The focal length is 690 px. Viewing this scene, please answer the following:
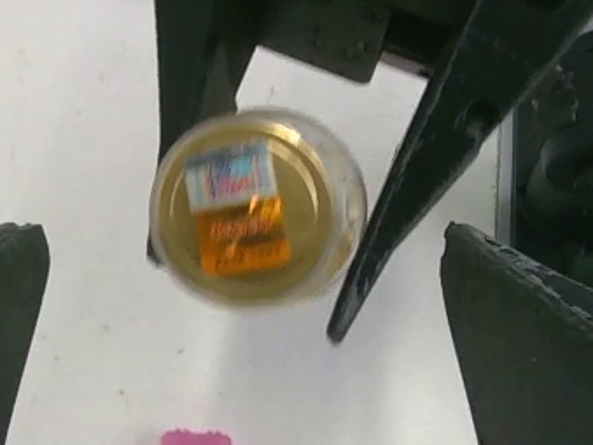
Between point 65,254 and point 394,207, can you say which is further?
point 65,254

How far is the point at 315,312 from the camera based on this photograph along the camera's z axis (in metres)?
0.441

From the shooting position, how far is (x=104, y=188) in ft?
1.564

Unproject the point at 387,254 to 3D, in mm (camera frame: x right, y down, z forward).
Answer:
(23, 8, 184)

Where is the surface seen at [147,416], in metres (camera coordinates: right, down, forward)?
(-0.089, 0.114, 0.413)

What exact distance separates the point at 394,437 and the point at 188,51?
304 mm

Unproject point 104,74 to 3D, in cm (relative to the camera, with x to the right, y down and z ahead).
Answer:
(-15.1, -11.6, 52.0)

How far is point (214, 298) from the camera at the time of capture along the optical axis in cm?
14.4

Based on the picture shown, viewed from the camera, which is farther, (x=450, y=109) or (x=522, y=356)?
(x=450, y=109)

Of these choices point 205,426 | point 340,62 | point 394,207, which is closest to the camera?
point 394,207

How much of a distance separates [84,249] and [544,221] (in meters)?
0.300

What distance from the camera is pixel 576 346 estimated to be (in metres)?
0.092

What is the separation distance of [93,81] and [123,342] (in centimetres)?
20.9

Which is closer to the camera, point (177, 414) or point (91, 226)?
point (177, 414)

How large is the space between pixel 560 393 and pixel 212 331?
352 mm

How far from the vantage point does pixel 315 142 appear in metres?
0.148

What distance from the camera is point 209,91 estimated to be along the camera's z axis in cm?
17.9

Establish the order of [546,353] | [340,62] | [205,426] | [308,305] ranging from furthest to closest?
[308,305], [205,426], [340,62], [546,353]

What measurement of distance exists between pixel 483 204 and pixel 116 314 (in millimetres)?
254

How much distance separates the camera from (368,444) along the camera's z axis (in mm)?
408

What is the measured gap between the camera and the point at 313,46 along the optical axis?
0.211 m

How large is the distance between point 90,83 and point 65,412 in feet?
0.805

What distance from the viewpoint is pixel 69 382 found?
1.377 feet
